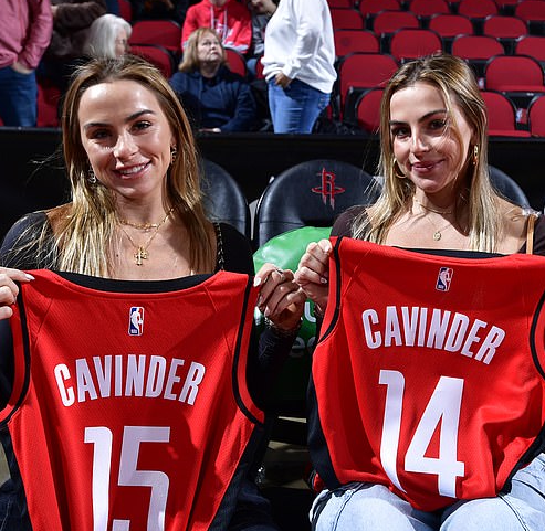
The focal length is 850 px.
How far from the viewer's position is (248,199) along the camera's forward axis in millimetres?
3849

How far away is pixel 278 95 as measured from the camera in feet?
15.5

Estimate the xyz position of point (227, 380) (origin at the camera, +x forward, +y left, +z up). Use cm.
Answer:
(181, 10, -24)

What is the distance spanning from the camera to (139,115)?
1946 millimetres

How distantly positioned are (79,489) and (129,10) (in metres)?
6.79

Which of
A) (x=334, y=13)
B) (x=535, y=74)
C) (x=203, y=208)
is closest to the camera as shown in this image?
(x=203, y=208)

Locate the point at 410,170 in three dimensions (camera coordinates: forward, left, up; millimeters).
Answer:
(2096, -342, 235)

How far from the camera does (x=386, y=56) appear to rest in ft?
21.9

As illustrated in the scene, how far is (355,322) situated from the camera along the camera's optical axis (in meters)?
1.88

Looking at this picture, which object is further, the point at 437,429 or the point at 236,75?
the point at 236,75

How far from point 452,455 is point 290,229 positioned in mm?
1340

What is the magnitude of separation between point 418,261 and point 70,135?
870 millimetres

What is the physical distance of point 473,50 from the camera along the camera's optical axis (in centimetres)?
759

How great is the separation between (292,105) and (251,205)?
1175 millimetres

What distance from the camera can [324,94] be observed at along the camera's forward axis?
4756 mm

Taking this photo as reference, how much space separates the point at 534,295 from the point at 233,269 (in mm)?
682

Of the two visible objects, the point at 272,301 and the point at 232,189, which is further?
the point at 232,189

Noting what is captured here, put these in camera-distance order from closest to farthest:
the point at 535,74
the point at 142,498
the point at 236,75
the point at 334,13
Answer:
the point at 142,498
the point at 236,75
the point at 535,74
the point at 334,13

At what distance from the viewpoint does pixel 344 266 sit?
6.15ft

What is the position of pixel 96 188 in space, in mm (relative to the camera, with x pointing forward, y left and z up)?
(2064, 426, 188)

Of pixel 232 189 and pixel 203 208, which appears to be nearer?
pixel 203 208

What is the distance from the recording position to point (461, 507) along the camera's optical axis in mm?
1778

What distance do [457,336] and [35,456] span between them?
0.92 m
